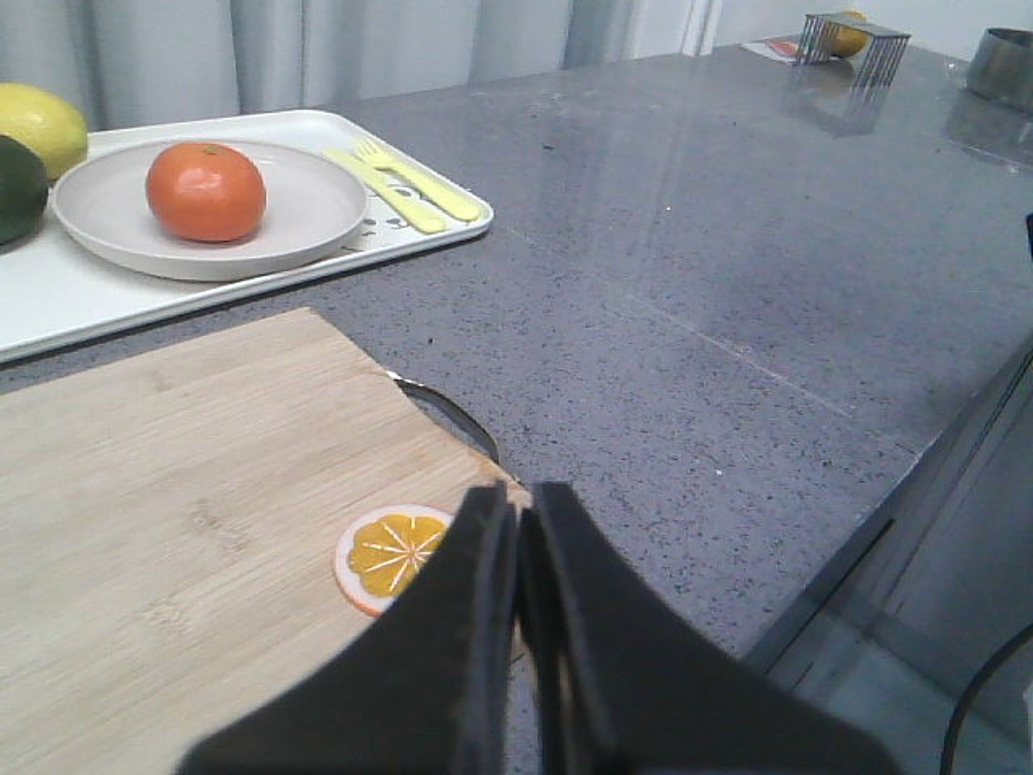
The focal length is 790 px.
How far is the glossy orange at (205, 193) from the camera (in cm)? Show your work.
Actual span ≈ 6.3 cm
Opposite edges: (205, 142), (205, 241)
Span in pixels = 241 − 142 = 99 px
Distance from the camera = focal length × actual span / span in pixels = 790 × 6.3 / 99 = 50.3 cm
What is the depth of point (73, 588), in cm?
28.8
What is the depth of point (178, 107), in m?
0.718
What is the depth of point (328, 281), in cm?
52.3
